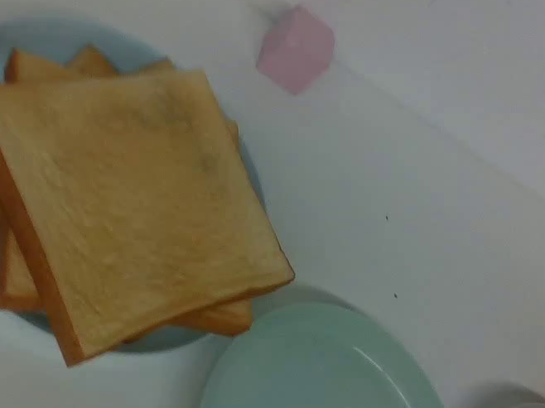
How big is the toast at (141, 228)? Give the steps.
Real size ≈ 10.4 cm
Endpoints: (80, 81), (178, 315)
Size in pixels = √((178 - 80)² + (315 - 81)²) = 254 px
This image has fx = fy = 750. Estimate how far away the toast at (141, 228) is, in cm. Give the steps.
Distance from the camera = focal length × real size / size in pixels = 750 × 10.4 / 254 = 30.7 cm
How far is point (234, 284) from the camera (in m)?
0.319
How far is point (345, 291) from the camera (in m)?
0.466
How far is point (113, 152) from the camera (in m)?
0.302
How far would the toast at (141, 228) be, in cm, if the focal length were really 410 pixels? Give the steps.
Distance from the camera = focal length × real size / size in pixels = 410 × 10.4 / 254 = 16.8 cm
